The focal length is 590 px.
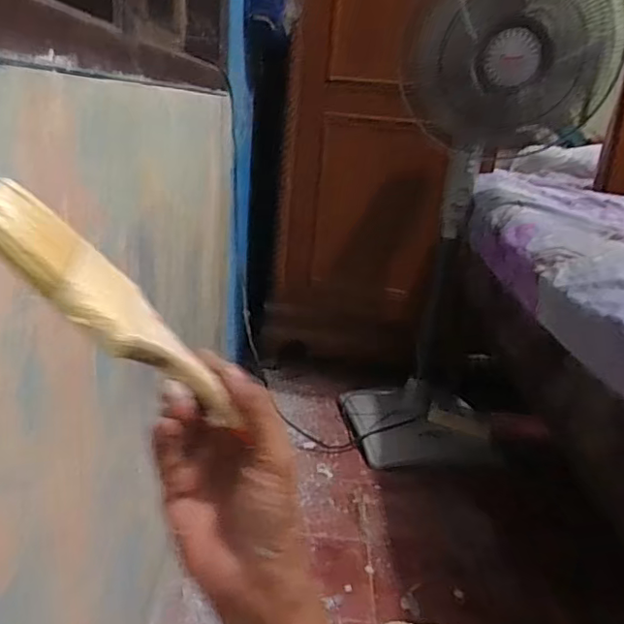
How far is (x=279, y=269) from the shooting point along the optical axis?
1726 mm

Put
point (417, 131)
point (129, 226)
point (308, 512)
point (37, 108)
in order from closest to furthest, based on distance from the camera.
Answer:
point (37, 108) < point (129, 226) < point (308, 512) < point (417, 131)

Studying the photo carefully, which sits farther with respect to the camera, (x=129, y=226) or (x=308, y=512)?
(x=308, y=512)

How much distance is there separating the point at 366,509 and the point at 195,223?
2.201 feet

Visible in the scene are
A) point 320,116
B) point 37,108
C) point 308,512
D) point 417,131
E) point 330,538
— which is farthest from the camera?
point 320,116

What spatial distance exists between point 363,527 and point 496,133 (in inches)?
33.88

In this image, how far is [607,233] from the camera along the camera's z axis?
1.06 m

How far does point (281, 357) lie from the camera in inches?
69.75

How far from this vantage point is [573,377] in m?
0.87

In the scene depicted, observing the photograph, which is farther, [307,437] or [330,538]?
[307,437]

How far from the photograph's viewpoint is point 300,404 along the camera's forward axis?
1623mm

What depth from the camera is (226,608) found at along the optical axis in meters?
0.30

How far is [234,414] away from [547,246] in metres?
0.83

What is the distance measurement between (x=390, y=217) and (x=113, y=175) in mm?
1062

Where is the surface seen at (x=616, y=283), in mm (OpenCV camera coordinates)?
(424, -40, 839)

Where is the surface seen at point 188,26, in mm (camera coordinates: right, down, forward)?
(-243, -562, 1133)

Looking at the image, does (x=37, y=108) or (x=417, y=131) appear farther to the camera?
(x=417, y=131)

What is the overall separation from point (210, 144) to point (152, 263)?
422 mm

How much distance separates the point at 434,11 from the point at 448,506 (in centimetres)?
98.1

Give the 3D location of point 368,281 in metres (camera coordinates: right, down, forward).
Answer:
(0.161, -0.088, 1.685)

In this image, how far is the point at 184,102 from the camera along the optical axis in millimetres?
854

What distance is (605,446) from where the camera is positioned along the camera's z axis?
2.734ft

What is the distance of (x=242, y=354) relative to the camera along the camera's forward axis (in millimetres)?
1597
